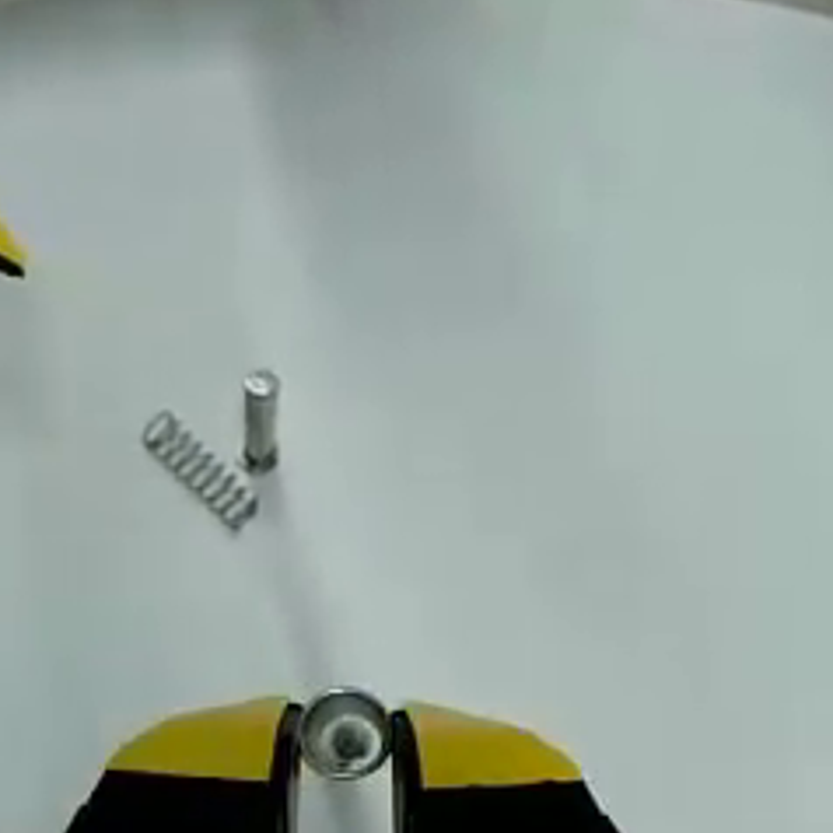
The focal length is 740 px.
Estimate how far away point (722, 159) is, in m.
0.425
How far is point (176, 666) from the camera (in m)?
0.242
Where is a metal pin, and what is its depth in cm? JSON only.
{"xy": [257, 456], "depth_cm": 27.7}
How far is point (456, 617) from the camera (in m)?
0.261
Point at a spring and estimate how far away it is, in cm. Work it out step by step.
Position in the image: (173, 442)
Edges: (149, 424), (251, 515)
Apparent size = √((251 − 149)² + (515 − 424)²) = 137 px
Real size ≈ 5.4 cm
Distance = focal length × real size ÷ apparent size = 740 × 5.4 ÷ 137 = 29.2 cm
